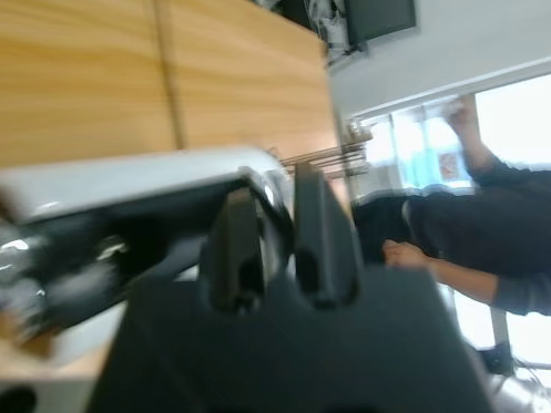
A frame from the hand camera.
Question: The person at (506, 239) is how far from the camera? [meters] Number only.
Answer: 0.9

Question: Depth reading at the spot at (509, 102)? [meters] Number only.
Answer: 2.1

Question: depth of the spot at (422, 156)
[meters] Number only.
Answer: 2.3

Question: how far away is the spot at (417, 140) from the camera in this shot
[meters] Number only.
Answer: 2.3

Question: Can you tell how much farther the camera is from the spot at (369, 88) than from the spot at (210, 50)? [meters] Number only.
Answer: 1.7

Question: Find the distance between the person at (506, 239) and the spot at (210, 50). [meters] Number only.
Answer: 0.9

